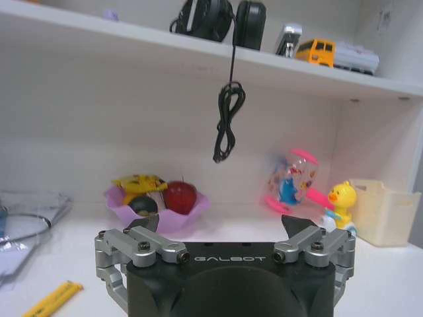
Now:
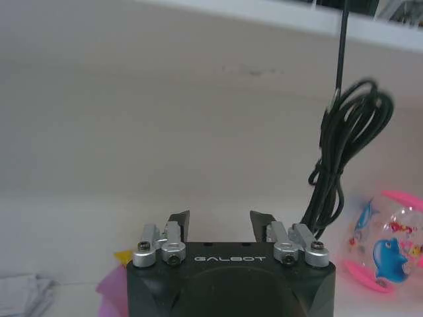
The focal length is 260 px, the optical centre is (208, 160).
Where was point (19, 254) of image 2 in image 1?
[44, 181]
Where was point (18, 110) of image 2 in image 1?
[43, 84]
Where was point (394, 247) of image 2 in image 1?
[291, 183]
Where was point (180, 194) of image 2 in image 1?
[154, 146]
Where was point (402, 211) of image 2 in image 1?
[300, 162]
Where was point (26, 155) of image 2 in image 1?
[49, 115]
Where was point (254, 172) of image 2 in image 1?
[205, 133]
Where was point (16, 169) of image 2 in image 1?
[42, 124]
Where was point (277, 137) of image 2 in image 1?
hidden
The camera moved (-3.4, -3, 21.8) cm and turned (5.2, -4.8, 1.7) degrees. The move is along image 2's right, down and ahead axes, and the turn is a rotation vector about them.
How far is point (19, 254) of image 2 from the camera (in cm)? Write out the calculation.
Same point in image 1: (44, 181)
Lens distortion: small
Without the rotation = (44, 181) rotated by (-5.2, 4.8, -1.7) degrees = (72, 208)
Disparity in x = 72 − 19 = 53 px
Pixels from centre = 72 − 208 = -136 px
Depth = (focal length × move right − pixels from centre × move ahead) ÷ disparity = (260 × (-3.4) − (-136) × 21.8) ÷ 53 = (-884 − (-2964.8)) ÷ 53 = 2080.8 ÷ 53 = 39.3 cm
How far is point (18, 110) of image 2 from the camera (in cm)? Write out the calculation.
Same point in image 1: (43, 84)
Lens distortion: small
Without the rotation = (43, 84) rotated by (-5.2, 4.8, -1.7) degrees = (73, 116)
Disparity in x = 73 − 18 = 55 px
Pixels from centre = 73 − 208 = -135 px
Depth = (focal length × move right − pixels from centre × move ahead) ÷ disparity = (260 × (-3.4) − (-135) × 21.8) ÷ 55 = (-884 − (-2943)) ÷ 55 = 2059 ÷ 55 = 37.4 cm
